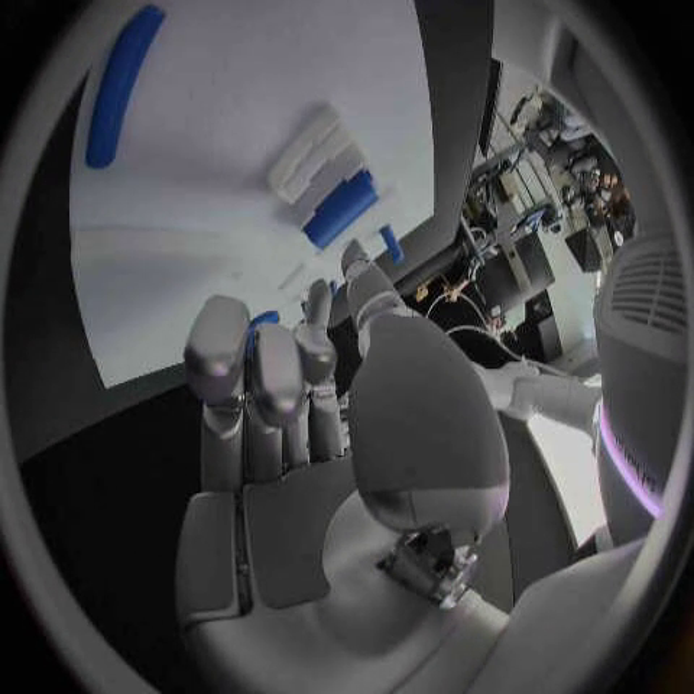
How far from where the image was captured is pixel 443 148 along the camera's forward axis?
147 mm

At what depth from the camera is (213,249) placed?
12.8 centimetres

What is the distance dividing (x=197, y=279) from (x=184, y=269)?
2.0cm

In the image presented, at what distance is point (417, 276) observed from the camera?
1438 mm

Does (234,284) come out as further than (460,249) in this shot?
No

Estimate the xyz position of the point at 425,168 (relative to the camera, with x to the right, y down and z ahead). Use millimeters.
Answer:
(93, -158, 169)

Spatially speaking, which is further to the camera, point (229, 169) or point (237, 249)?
point (237, 249)

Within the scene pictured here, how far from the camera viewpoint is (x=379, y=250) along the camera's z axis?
0.330 metres

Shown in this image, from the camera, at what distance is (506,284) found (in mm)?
899

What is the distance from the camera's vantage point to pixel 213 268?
0.144 metres

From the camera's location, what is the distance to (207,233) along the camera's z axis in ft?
0.366

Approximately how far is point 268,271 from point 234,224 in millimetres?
81

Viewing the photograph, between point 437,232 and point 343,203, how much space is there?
0.384 meters

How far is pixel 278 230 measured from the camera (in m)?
0.157

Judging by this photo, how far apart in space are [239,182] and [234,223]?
0.031 metres

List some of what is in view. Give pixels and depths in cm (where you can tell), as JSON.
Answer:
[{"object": "blue block", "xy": [340, 210], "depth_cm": 13.1}, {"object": "blue rod", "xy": [122, 80]}]

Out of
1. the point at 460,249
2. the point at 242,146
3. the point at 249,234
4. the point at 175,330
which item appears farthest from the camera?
the point at 460,249

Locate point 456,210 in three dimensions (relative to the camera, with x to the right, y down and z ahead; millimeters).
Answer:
(238, -228, 326)
